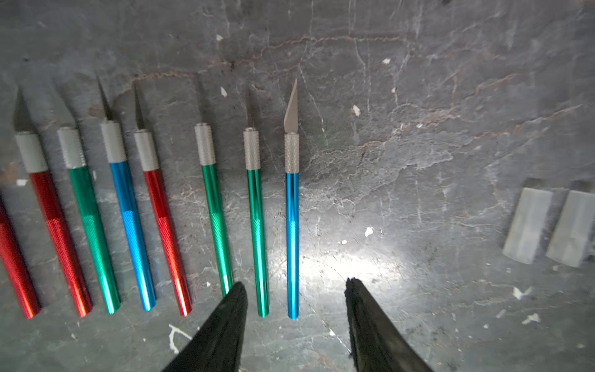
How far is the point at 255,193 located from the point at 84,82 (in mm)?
107

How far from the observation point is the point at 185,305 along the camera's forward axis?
0.456 feet

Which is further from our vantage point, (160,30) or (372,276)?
(372,276)

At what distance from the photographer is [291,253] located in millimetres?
129

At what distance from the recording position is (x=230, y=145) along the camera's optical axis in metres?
0.119

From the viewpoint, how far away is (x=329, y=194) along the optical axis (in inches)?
4.91

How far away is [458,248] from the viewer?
0.132 m

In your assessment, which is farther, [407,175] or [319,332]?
[319,332]

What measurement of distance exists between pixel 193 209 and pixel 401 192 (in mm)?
126

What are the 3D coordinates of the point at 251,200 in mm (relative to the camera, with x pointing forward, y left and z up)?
(120, 26, -12)

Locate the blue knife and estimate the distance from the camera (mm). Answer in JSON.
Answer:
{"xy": [293, 225], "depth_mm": 124}

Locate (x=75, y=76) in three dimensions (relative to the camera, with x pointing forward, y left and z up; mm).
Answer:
(111, 119, 51)

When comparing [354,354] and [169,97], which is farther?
[169,97]

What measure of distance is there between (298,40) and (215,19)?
0.043 m

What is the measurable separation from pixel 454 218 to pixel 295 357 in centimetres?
14.5

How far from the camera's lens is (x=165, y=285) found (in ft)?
0.468

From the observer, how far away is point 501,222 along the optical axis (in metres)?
0.127

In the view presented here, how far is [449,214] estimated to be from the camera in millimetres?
126
